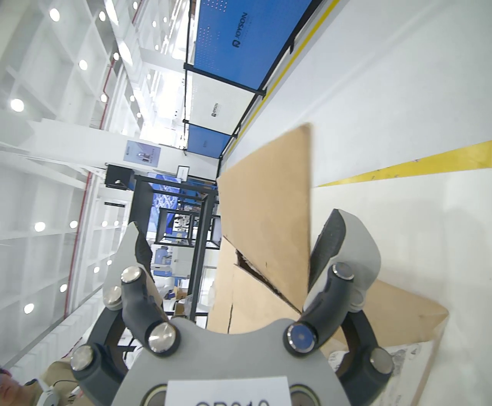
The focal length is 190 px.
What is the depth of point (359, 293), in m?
0.072
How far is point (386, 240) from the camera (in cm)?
21.5
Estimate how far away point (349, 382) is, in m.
0.056
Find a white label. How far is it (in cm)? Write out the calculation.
Position in the image: (260, 391)
Endpoints: (167, 391), (289, 391)
Apparent size = 289 - 167 = 122 px
Actual size ≈ 3.1 cm
Distance = focal length × actual size / apparent size = 190 × 3.1 / 122 = 4.8 cm
